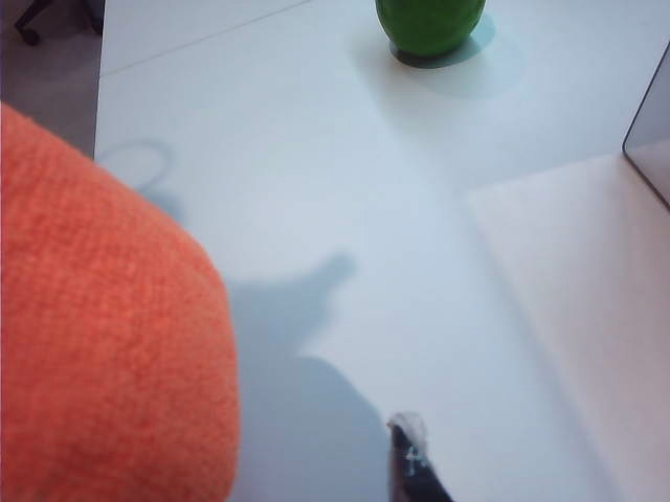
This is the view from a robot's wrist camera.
<question>How far is the green apple at [429, 23] beyond pixel [372, 480] as seen from the camera (meters)? Roughly is fine. Number only.</question>
<answer>0.11</answer>
<question>Which is closer: pixel [434, 185], pixel [97, 38]?</question>
<answer>pixel [434, 185]</answer>
<question>Please determine whether pixel [275, 100] is closer to the camera than pixel [452, 138]. Return a boolean.</question>
<answer>false</answer>
<question>Find the depth of pixel [405, 305]. Report lengths in meters. Roughly is fine. Number only.</question>
<answer>0.26</answer>
<question>If you measured straight from pixel [97, 38] to the green apple at [429, 23] with a ruler, what would you get (meters)? Roughly is fine. Number only.</question>
<answer>2.42</answer>
<question>Is it more than 0.1 metres from the camera to pixel [635, 36]? Return a boolean.</question>
<answer>true</answer>
<question>What is the direct line distance between pixel [434, 185] and pixel [372, 480] (meters)? Roughly is fine. Number only.</question>
<answer>0.18</answer>
